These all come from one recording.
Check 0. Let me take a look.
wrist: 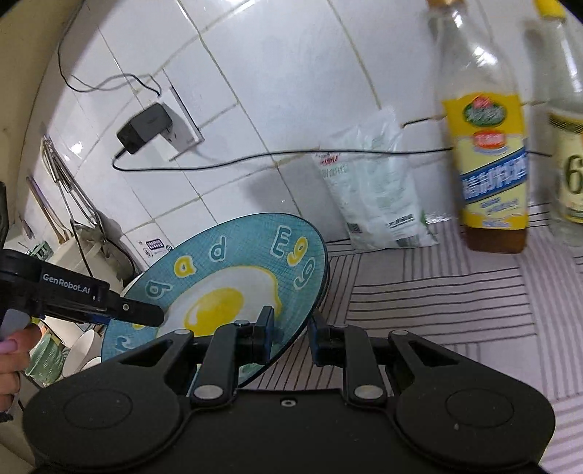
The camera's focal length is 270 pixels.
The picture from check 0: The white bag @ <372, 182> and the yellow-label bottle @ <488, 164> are 117 mm apart.
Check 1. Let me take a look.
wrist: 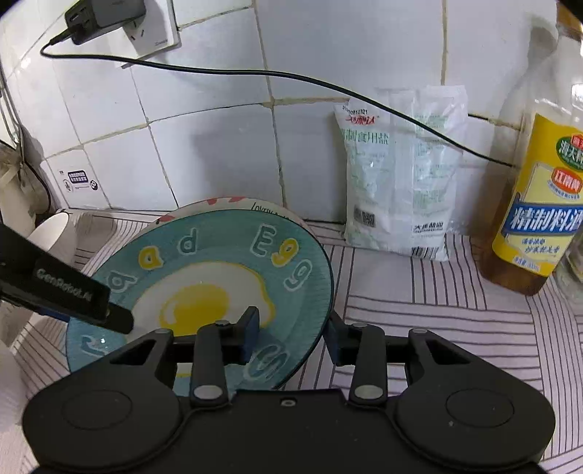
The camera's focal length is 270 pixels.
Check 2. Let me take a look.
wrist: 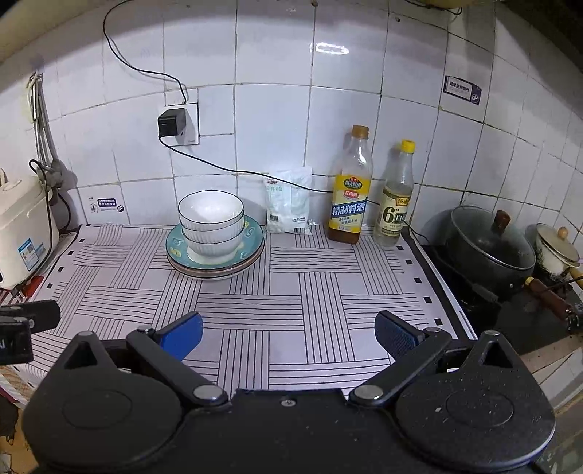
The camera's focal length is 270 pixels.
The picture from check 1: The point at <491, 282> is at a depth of 197 mm.
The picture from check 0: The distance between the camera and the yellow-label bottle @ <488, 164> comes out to 174 mm.
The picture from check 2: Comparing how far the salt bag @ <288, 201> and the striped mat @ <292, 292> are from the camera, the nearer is the striped mat.
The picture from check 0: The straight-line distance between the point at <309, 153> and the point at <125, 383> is 302 mm.
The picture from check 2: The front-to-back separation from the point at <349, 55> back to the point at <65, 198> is 157 mm.
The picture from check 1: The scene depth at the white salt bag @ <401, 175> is 185 mm.
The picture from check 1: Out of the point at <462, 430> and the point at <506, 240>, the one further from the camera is the point at <506, 240>.
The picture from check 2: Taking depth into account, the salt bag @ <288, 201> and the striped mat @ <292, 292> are 191 mm apart.
